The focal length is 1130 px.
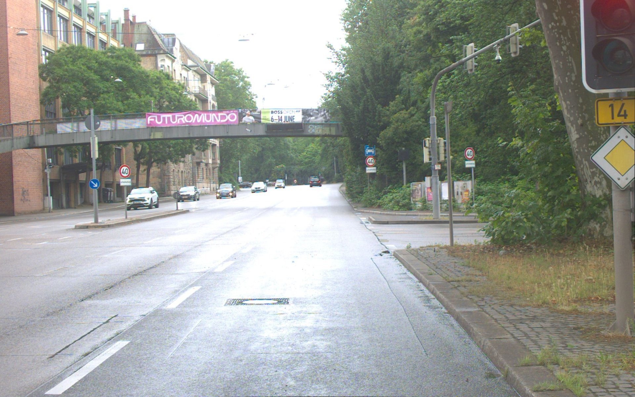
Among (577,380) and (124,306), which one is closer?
(577,380)

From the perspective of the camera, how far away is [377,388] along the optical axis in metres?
8.44

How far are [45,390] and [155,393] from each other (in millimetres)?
799

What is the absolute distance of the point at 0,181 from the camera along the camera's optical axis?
78004 mm

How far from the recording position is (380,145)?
63616 mm

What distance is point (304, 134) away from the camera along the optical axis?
76.8 metres

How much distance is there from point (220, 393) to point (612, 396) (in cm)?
279

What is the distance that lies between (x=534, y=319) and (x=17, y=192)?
230 feet

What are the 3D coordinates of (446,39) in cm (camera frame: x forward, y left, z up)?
(6916, -800, 940)

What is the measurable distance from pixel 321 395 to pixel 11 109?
73.2m

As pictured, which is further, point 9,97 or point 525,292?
point 9,97

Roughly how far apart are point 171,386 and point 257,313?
15.6 ft

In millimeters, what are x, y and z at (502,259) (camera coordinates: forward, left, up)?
(19375, -3195, -1098)

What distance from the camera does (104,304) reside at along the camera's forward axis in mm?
14982

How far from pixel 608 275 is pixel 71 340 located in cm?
765

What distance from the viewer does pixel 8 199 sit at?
3072 inches

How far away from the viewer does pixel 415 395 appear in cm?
817

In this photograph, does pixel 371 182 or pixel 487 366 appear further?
pixel 371 182

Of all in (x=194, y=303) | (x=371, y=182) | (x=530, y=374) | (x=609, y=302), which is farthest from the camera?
(x=371, y=182)

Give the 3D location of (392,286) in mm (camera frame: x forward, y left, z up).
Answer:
(16411, -1112, -1332)

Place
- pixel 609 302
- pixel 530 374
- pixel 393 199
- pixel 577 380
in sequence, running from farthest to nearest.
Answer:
1. pixel 393 199
2. pixel 609 302
3. pixel 530 374
4. pixel 577 380

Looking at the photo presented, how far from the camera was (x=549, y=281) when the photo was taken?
1450 centimetres

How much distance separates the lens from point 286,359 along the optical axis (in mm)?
9906
